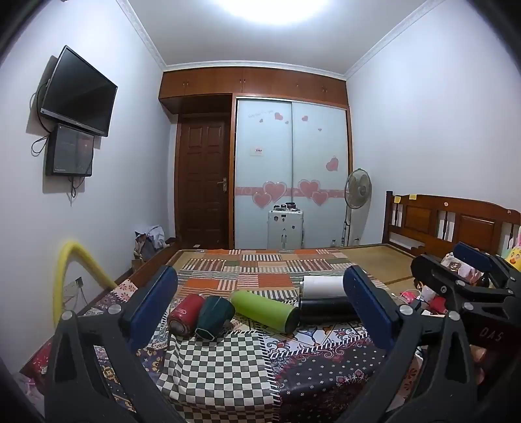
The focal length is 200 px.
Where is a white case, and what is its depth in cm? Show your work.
Pixel: (285, 227)
Edges: (268, 229), (302, 230)
Size in pixels = √((302 − 268)² + (230 − 229)²) = 34 px
True size ≈ 35.4 cm
Distance = focal length × true size / size in pixels = 200 × 35.4 / 34 = 208.2 cm
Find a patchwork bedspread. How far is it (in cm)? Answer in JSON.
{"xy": [228, 367], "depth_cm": 26.3}
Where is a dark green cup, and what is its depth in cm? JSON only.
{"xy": [213, 317], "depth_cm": 34.9}
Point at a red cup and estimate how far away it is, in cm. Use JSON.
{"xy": [185, 313], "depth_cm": 35.4}
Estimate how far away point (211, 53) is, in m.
1.832
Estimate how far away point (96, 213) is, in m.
1.126
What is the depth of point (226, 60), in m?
2.020
